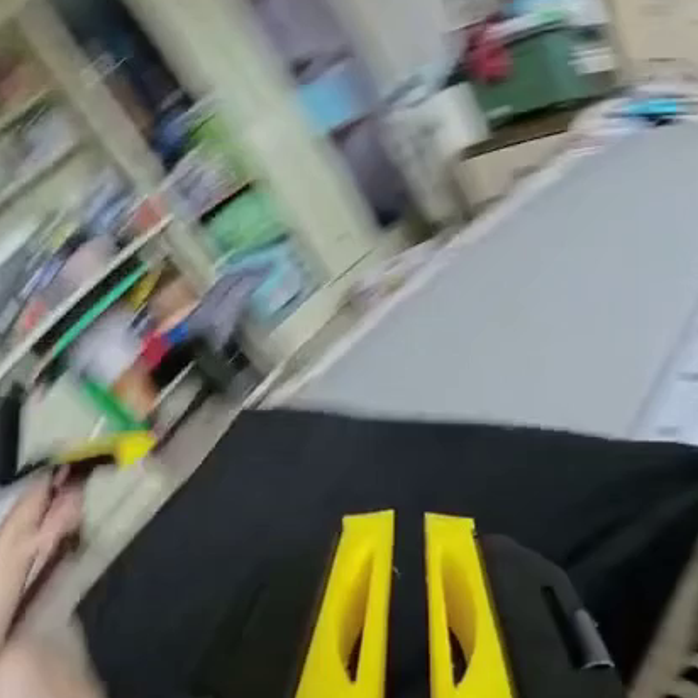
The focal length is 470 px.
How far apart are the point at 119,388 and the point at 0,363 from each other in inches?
35.38

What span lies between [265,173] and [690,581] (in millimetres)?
3658

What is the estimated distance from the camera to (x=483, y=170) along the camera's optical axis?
8.810ft

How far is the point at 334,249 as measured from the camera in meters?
3.836

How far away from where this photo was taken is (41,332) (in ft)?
9.058

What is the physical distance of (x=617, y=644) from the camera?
25.9 cm

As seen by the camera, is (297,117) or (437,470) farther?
(297,117)

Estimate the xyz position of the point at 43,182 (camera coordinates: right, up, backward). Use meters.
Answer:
(-2.306, 1.458, -3.339)

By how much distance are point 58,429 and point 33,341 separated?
58.9 cm

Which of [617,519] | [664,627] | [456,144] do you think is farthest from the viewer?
[456,144]

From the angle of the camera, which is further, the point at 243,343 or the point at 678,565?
the point at 243,343

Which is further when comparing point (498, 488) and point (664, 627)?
point (498, 488)

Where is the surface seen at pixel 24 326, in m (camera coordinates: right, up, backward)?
(-2.133, 0.315, -2.875)

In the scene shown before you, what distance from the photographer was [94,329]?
3260 mm

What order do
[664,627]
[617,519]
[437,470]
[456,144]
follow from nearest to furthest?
[664,627] < [617,519] < [437,470] < [456,144]

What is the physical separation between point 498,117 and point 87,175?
2943 millimetres

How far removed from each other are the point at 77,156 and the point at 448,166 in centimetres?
272.4

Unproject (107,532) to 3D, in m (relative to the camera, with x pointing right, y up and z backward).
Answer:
(-1.729, -1.145, -2.940)

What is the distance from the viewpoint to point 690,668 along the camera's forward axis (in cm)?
21.3

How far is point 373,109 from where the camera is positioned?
399.2 centimetres

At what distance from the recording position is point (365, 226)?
13.107 feet

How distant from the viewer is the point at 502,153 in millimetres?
2534

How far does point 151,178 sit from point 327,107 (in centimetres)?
152.5
